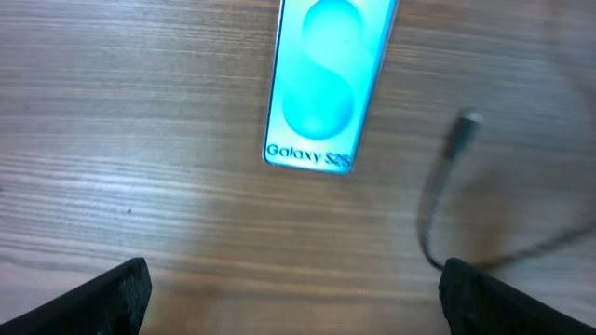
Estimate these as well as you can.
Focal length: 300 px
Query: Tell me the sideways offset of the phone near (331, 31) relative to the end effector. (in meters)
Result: right 0.022 meters
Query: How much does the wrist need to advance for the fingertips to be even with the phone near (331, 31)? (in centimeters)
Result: 14.4 centimeters
